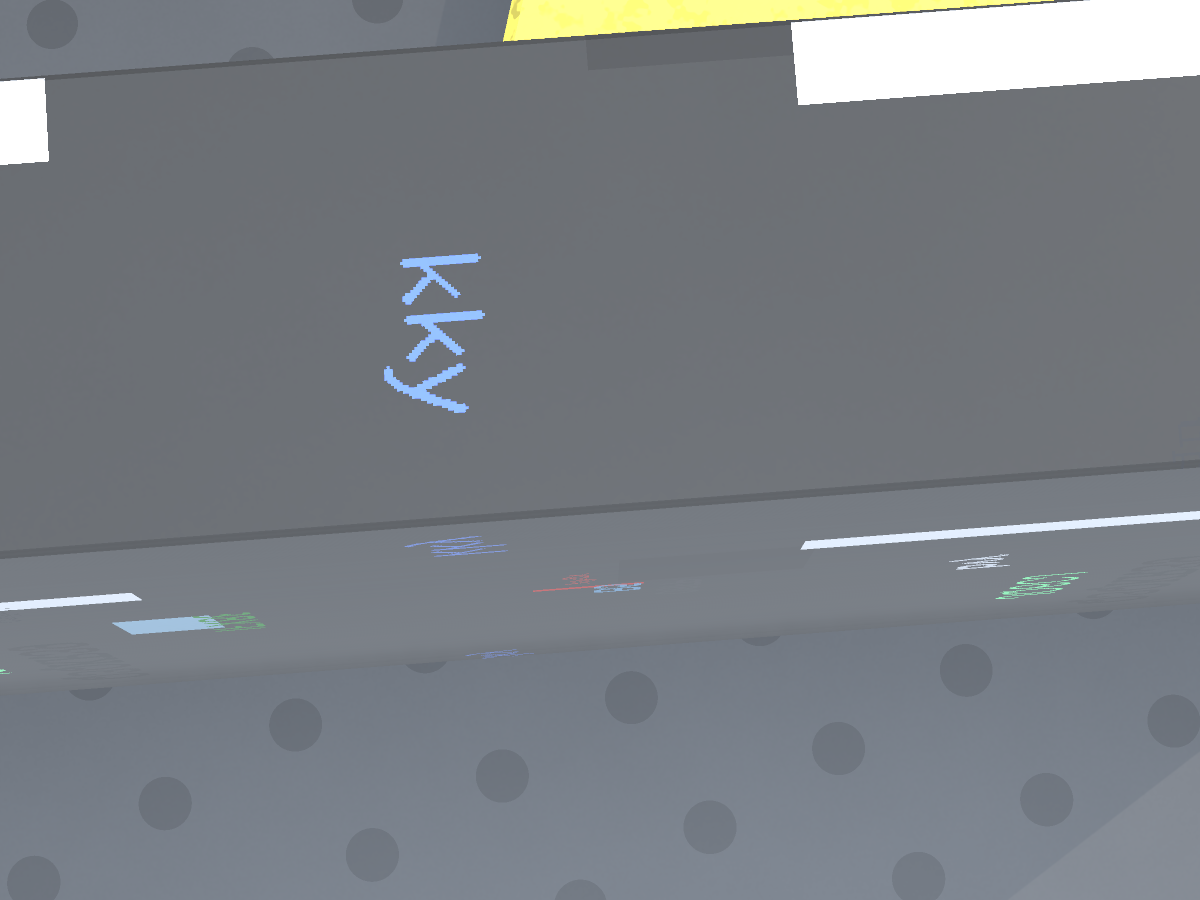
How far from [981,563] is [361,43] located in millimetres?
174

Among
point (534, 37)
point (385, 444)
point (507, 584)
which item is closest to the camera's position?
point (385, 444)

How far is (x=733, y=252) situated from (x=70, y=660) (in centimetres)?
16.9

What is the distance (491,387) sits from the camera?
1.118 feet

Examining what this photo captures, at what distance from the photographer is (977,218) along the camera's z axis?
0.344 meters

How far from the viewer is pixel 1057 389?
0.341 meters

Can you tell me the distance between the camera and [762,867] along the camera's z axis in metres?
0.525

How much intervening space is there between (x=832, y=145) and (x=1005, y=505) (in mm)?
49

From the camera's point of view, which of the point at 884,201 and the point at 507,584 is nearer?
the point at 884,201

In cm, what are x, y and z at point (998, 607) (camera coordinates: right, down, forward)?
(6.5, 2.6, 50.6)

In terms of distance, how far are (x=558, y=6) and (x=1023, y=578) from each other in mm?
133

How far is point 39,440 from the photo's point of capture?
340 mm

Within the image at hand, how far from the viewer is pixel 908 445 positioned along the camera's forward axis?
0.340m

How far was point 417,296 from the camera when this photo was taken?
34.2 centimetres

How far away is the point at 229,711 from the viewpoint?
1.734 feet

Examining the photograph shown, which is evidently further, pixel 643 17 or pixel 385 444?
pixel 643 17

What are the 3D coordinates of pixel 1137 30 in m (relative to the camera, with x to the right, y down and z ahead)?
(0.060, -0.047, 0.347)

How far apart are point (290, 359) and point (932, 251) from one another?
7.2 cm

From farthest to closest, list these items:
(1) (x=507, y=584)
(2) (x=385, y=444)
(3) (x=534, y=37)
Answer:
(3) (x=534, y=37) → (1) (x=507, y=584) → (2) (x=385, y=444)

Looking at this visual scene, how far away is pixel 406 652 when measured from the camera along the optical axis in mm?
504

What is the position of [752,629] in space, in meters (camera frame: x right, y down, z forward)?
(0.025, 0.030, 0.512)

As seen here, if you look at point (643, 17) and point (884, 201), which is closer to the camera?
point (884, 201)

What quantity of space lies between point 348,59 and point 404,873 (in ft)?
0.699
